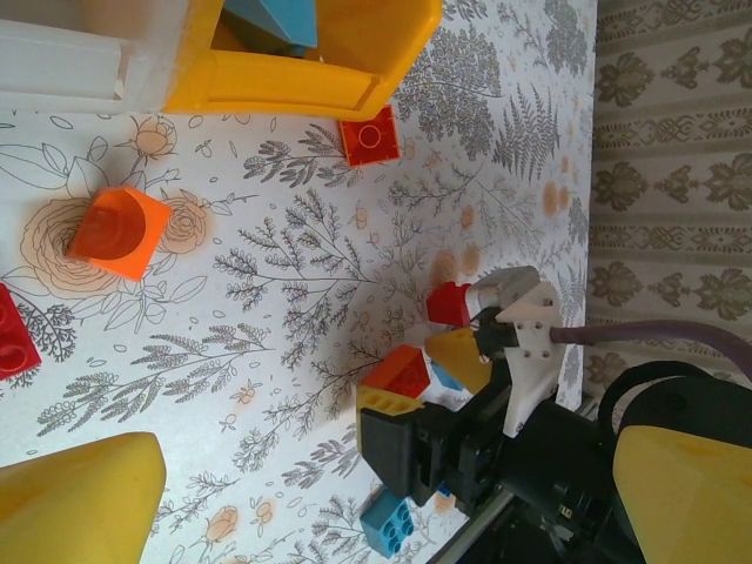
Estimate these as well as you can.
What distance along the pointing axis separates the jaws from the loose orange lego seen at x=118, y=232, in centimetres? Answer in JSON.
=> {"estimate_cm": 9.6}
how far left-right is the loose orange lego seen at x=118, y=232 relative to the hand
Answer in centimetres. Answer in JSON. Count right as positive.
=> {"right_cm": -10.3}
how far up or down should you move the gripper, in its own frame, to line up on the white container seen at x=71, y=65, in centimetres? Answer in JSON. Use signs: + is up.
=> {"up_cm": 7.1}
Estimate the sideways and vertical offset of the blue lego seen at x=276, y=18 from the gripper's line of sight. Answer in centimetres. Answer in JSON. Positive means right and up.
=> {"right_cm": -4.8, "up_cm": 9.0}
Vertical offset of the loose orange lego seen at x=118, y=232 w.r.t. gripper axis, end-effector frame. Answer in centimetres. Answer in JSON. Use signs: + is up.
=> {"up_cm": 1.3}
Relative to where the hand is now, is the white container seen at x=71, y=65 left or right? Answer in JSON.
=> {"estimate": "left"}
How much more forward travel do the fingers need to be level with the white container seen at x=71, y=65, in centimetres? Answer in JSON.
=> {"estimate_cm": 8.9}
